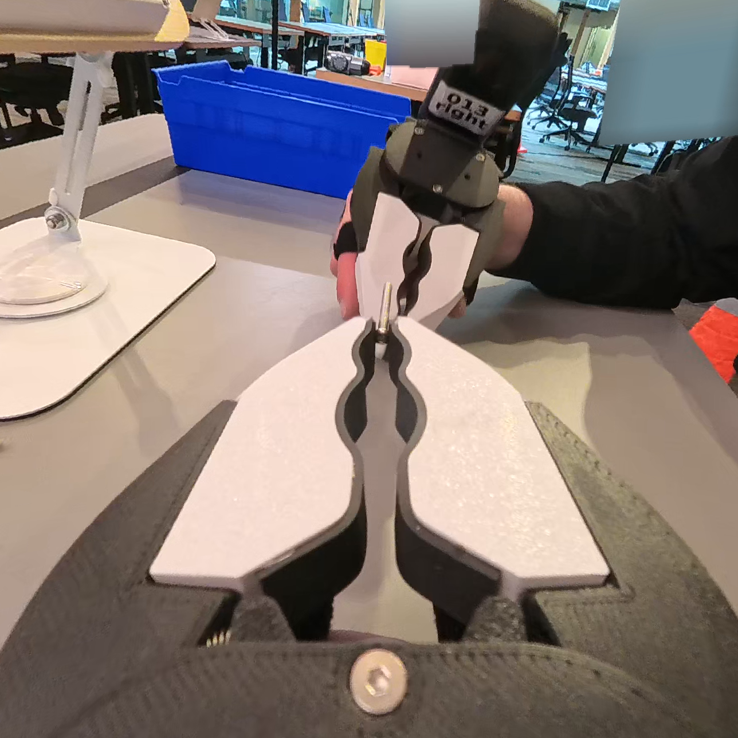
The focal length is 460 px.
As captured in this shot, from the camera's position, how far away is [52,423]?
238 millimetres

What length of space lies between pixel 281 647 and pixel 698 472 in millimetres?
308

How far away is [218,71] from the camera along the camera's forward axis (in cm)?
65.7

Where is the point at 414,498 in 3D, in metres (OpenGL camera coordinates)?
(0.008, -0.020, -0.074)

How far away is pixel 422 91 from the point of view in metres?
1.619

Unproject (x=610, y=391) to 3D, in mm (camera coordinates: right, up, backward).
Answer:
(177, -15, -330)

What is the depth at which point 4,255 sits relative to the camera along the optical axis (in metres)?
0.346

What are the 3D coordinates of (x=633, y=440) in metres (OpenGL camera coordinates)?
(0.170, -0.044, -0.290)

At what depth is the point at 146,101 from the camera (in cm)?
283.3

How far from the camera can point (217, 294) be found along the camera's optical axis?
1.172 ft

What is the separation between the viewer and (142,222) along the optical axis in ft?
1.444

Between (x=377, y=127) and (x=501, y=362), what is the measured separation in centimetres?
32.8

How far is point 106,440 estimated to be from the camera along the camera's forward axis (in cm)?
23.4

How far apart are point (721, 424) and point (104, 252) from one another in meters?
0.482

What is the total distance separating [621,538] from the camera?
6.7 centimetres
